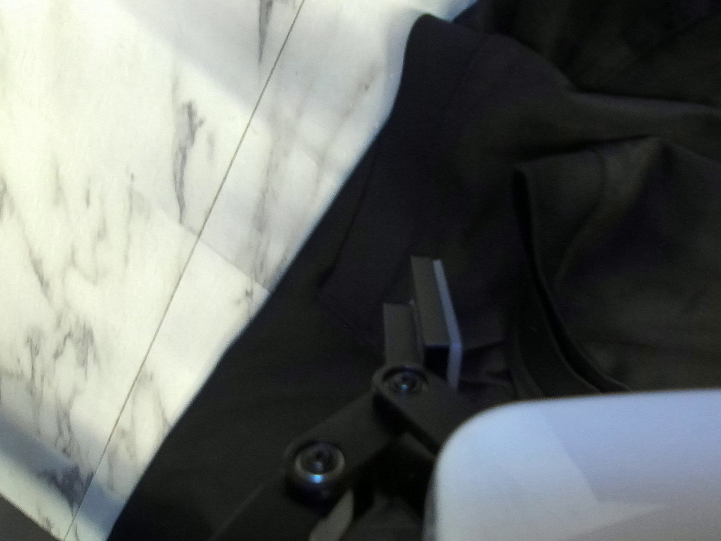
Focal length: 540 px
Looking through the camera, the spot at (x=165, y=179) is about 0.30 m away.
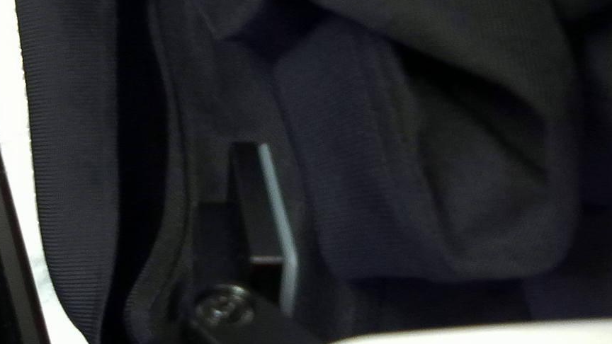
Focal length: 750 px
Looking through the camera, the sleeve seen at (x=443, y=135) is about 0.19 m away.
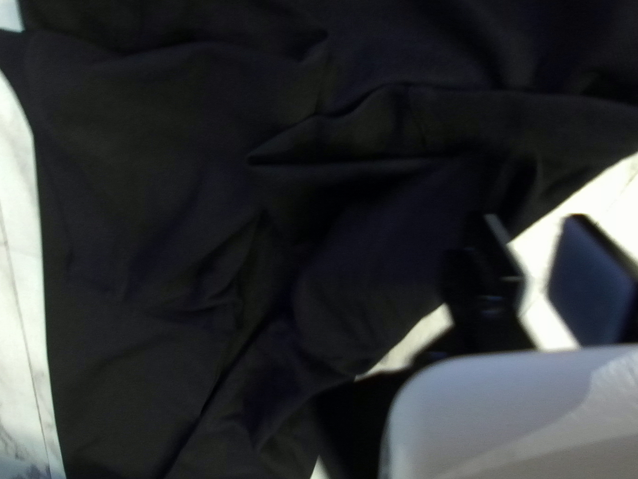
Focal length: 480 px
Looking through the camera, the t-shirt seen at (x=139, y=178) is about 0.23 m away.
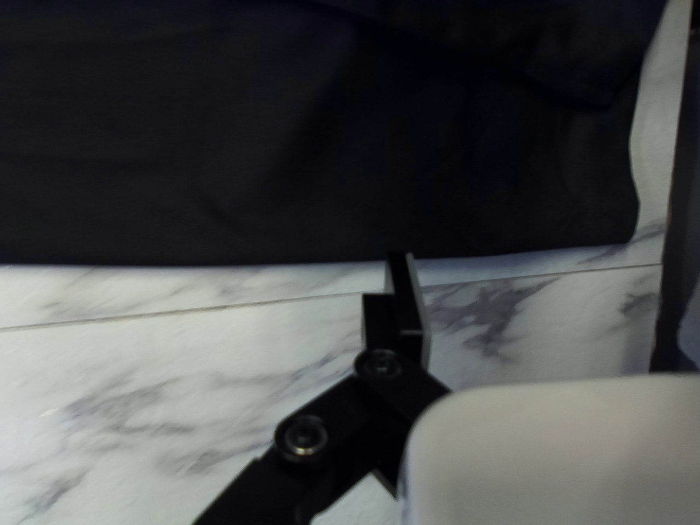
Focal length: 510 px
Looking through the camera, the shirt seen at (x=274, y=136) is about 0.23 m away.
